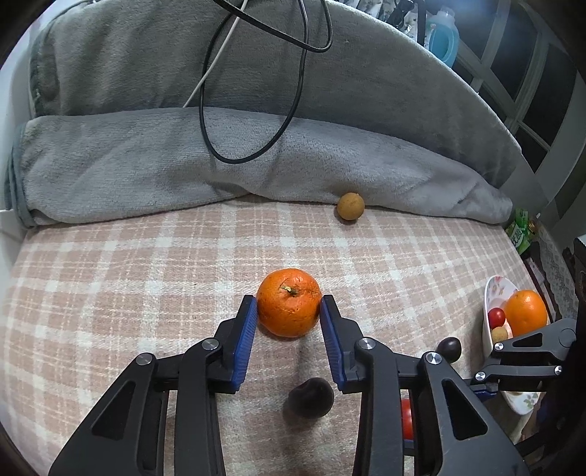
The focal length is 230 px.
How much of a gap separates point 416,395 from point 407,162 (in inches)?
9.61

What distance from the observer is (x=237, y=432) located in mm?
88

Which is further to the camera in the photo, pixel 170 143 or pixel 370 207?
pixel 370 207

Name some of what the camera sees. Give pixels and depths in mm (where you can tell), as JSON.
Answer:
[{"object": "brown round fruit", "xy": [351, 206], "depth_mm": 200}, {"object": "dark plum", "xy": [310, 397], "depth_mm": 96}, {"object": "orange mandarin", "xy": [289, 302], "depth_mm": 116}, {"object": "black cable", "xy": [263, 151]}, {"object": "folded grey blanket", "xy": [183, 157], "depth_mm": 154}, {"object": "green packet", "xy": [520, 231]}]

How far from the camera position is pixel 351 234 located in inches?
8.12

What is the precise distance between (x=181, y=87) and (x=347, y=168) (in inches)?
6.70

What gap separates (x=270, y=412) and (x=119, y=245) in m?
0.155

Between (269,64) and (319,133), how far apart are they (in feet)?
0.261

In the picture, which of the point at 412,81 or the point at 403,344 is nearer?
the point at 403,344

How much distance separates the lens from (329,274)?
171 mm

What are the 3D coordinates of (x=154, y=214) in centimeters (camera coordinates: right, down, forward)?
(-11.3, -2.5, 16.4)

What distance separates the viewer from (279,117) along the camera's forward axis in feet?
0.573

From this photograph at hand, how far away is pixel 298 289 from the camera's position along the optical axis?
12.0 cm

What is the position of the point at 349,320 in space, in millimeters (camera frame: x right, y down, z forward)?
(27, 35, 95)

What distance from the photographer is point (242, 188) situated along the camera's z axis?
0.186m

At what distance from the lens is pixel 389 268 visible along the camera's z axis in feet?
0.624

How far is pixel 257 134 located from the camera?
166 mm

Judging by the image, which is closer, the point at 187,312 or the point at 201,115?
the point at 187,312
